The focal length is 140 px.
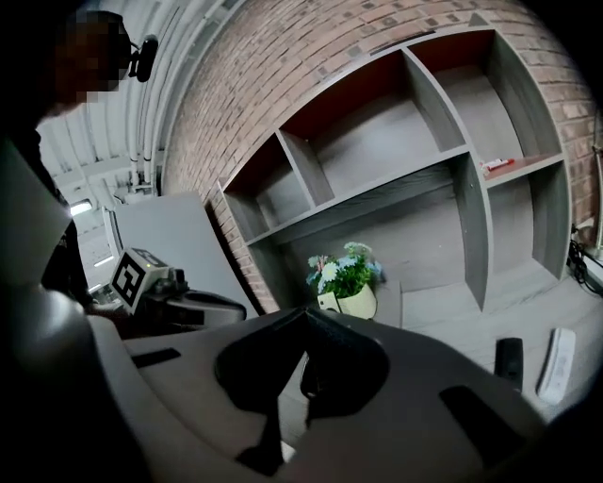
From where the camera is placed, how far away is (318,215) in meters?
0.431

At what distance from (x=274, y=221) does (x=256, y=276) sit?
1.395ft

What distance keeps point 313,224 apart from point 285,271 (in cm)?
25.3

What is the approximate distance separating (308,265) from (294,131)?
0.449 metres

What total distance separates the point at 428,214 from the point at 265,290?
2.799 feet

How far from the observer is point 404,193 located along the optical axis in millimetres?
292

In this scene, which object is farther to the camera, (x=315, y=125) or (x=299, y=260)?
(x=299, y=260)

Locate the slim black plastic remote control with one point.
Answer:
[509, 361]

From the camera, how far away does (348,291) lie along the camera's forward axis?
0.310 meters

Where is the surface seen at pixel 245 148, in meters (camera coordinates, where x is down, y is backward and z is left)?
(-0.397, -0.527, 0.256)

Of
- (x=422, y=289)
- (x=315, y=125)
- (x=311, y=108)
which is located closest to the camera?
(x=311, y=108)

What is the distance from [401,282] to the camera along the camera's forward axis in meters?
0.385

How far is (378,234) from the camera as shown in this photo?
0.378 metres

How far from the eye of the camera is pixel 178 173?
3.458 feet

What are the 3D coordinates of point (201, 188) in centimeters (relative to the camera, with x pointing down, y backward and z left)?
(-37.3, -85.2, 73.9)

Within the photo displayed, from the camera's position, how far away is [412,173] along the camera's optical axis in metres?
0.201

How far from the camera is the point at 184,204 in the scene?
0.660 m

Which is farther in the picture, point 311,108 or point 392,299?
point 392,299

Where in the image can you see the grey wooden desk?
[528, 303]
